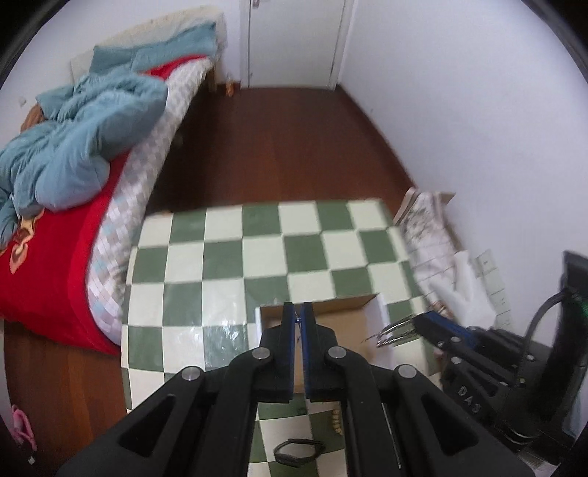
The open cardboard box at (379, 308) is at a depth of 12.1 in.
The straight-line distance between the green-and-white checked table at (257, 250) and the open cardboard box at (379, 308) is 9.1 in.
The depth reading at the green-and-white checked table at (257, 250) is 16.0 in.
